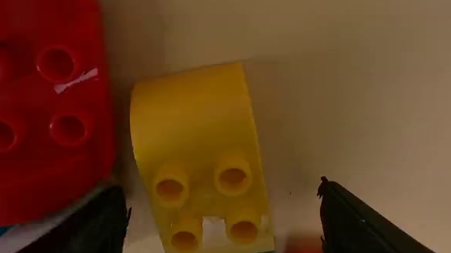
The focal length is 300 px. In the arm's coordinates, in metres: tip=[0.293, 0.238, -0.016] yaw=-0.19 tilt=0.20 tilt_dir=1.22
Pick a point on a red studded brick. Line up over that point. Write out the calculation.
Red studded brick: pixel (32, 81)
Spot straight below the gripper: (224, 200)
Gap right in the image ~ -0.043 m
Gap up in the image ~ 0.044 m
Image right, in the arm's axes = (cos(yaw), sin(yaw)) = (cos(-0.19), sin(-0.19)) = (0.982, -0.189)
Image up, in the arm's axes = (-sin(yaw), cos(yaw)) = (0.189, 0.982)
Move = gap right * image right + gap up * image up = -0.043 * (0.982, -0.189) + 0.044 * (0.189, 0.982) = (-0.034, 0.051) m
Goal = tip + move = (0.293, 0.238) + (-0.034, 0.051) = (0.259, 0.289) m
Length of the move = sqrt((-0.034)**2 + 0.051**2) = 0.061 m
Lined up to begin with (within 0.02 m)? 0.061 >= 0.02, so no
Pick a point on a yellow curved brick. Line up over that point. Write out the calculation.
Yellow curved brick: pixel (202, 135)
Spot straight below the gripper: (224, 200)
Gap right in the image ~ -0.006 m
Gap up in the image ~ 0.027 m
Image right, in the arm's axes = (cos(yaw), sin(yaw)) = (cos(-0.19), sin(-0.19)) = (0.982, -0.189)
Image up, in the arm's axes = (-sin(yaw), cos(yaw)) = (0.189, 0.982)
Move = gap right * image right + gap up * image up = -0.006 * (0.982, -0.189) + 0.027 * (0.189, 0.982) = (-0.001, 0.028) m
Goal = tip + move = (0.293, 0.238) + (-0.001, 0.028) = (0.292, 0.266) m
Length of the move = sqrt((-0.001)**2 + 0.028**2) = 0.028 m
Lined up to begin with (within 0.02 m)? 0.028 >= 0.02, so no
